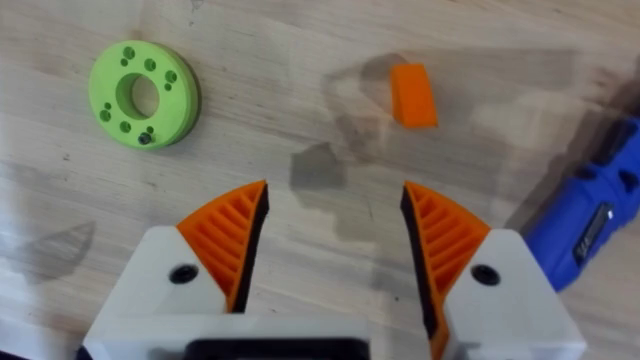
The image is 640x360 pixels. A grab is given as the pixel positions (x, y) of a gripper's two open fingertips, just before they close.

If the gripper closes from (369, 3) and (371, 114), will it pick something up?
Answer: No

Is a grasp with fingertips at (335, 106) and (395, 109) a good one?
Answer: No

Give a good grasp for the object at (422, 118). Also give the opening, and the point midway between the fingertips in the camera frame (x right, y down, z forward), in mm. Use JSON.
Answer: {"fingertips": [[380, 96], [444, 90]], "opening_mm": 41, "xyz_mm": [57, -53, 239]}

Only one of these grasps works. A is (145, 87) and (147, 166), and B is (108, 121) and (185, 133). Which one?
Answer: A

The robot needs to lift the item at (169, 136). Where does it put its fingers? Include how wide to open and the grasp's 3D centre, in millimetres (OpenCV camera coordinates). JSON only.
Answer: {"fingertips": [[139, 28], [148, 93]], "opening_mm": 52, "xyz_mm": [-150, -94, 305]}

